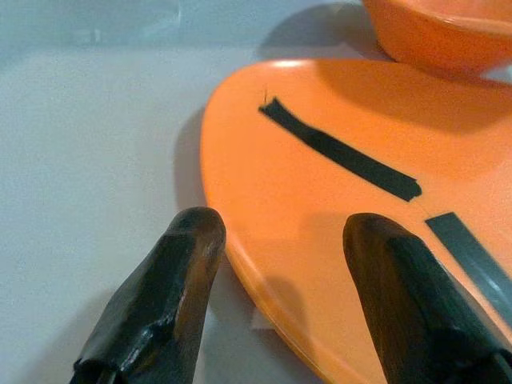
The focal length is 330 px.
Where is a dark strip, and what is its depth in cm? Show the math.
Pixel: (382, 176)
Edges: (264, 105), (417, 195)
Span in the image = √((417 - 264)² + (195 - 105)²) = 178 px
Actual span ≈ 9.5 cm
Distance = focal length · actual span / span in the image = 330 · 9.5 / 178 = 17.6 cm
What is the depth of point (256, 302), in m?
0.111
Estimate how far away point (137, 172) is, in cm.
15.7
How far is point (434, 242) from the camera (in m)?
0.149
